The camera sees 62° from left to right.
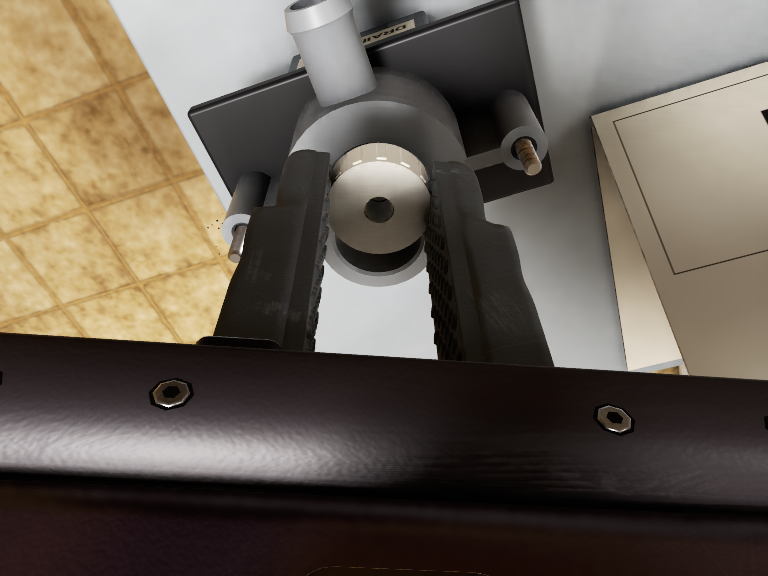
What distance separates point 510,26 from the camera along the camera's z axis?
238mm

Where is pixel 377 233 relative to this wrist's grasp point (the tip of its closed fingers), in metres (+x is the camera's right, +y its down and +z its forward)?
(0.000, 0.011, -0.003)

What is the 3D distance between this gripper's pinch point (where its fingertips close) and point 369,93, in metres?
0.075

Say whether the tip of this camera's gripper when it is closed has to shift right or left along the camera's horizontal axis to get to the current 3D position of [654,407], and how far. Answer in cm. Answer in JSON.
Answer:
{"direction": "right", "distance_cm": 3.4}

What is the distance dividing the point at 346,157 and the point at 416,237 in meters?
0.026

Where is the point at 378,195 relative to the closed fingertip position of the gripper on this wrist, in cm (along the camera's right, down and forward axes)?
(0.0, 0.2, -1.0)

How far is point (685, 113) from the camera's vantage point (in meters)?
0.313

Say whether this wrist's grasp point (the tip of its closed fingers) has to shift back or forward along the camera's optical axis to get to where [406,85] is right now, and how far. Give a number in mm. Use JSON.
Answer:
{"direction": "forward", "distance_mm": 72}

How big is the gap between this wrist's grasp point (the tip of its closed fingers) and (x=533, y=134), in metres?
0.088

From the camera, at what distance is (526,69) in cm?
24.7

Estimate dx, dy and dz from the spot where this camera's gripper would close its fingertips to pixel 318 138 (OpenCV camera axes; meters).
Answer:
(-0.022, -0.028, 0.063)

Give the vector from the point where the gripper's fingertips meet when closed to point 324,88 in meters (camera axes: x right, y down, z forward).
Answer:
(-0.019, -0.045, 0.059)

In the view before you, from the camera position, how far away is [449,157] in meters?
0.230

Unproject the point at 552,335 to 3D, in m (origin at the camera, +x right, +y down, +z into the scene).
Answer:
(0.111, 0.031, 0.422)

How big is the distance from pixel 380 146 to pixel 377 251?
0.086 ft

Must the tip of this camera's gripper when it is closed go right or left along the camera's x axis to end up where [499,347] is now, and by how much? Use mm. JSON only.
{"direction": "right", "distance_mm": 20}

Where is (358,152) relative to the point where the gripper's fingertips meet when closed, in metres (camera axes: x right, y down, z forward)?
(-0.005, -0.008, -0.010)

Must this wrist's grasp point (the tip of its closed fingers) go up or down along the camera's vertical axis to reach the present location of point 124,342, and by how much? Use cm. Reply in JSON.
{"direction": "down", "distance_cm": 3.1}

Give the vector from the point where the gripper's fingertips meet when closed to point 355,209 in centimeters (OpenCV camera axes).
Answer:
(-0.6, 0.5, -0.8)

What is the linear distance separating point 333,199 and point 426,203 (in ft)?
0.073
